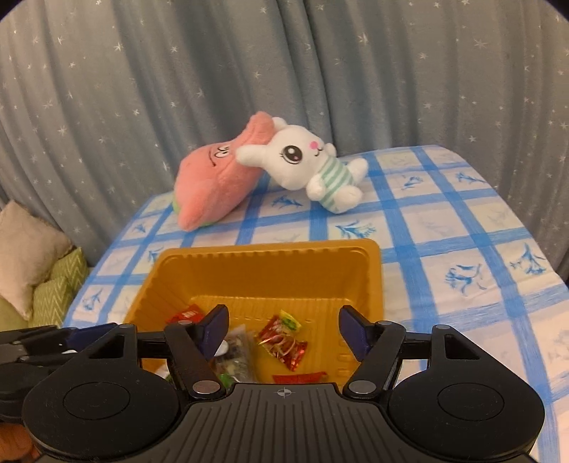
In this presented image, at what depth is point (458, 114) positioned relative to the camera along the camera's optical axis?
1.642 feet

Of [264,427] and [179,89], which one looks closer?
[264,427]

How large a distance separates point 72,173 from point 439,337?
0.995 metres

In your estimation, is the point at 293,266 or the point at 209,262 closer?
the point at 293,266

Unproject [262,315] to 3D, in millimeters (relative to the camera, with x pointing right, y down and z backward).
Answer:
(-24, 79, -298)

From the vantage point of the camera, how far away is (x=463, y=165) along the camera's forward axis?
0.429 metres

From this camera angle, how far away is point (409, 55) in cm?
43.6

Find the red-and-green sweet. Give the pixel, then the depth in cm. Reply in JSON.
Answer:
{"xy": [283, 342], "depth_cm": 25.0}

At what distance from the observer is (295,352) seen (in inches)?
9.63

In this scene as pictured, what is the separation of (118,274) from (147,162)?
0.370 metres

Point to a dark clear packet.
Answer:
(237, 353)

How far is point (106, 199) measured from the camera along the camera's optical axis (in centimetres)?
74.0

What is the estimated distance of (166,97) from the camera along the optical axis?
0.532 meters

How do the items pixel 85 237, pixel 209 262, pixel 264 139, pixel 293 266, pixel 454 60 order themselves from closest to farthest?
pixel 293 266, pixel 209 262, pixel 264 139, pixel 454 60, pixel 85 237

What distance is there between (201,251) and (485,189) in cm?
46.4

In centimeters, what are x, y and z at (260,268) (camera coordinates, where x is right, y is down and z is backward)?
(-2.6, 2.4, -29.2)

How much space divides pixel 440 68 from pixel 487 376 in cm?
66.9

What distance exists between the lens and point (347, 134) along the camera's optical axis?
568 mm

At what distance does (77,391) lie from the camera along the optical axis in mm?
43
